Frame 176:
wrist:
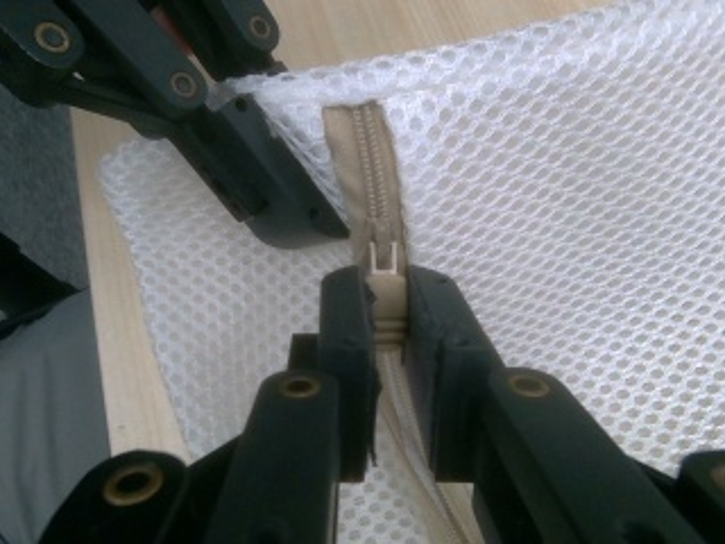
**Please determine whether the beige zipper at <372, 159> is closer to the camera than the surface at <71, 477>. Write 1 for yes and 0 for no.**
1

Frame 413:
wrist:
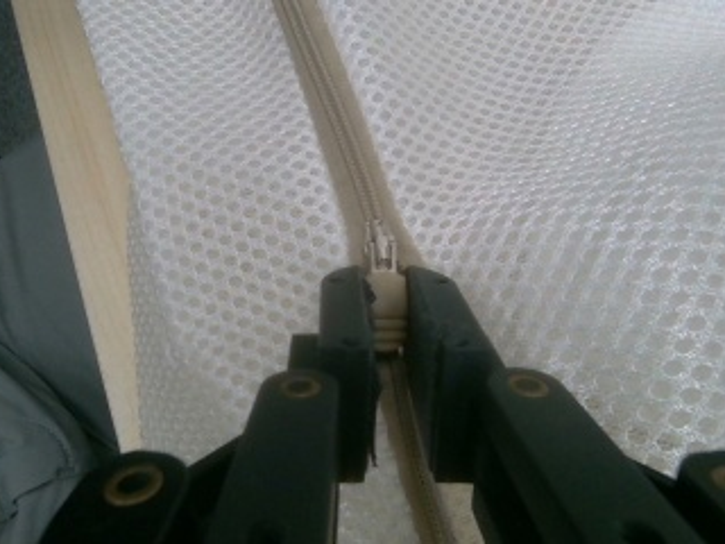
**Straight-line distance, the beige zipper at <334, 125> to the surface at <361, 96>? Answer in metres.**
About 0.013 meters

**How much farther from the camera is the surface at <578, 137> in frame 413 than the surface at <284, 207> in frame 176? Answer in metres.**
0.027 meters

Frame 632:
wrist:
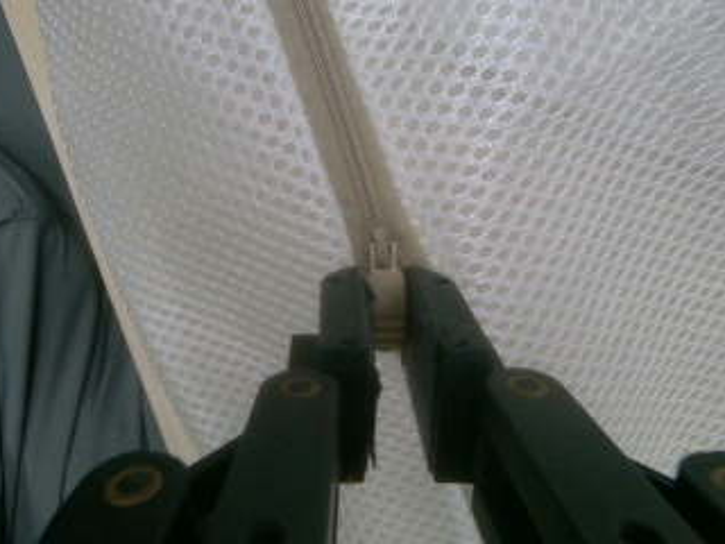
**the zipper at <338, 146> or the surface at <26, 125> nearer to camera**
The zipper at <338, 146>

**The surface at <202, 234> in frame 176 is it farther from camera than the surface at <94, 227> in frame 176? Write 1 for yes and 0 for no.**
0

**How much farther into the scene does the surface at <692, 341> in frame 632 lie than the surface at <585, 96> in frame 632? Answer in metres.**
About 0.023 meters

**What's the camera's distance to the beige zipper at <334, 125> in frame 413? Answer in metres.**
About 0.122 meters

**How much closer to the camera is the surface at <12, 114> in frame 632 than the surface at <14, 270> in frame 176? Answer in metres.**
0.095 meters

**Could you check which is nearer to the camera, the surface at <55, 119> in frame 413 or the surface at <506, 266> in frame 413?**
The surface at <506, 266> in frame 413

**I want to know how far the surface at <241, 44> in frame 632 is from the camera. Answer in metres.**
About 0.096 meters

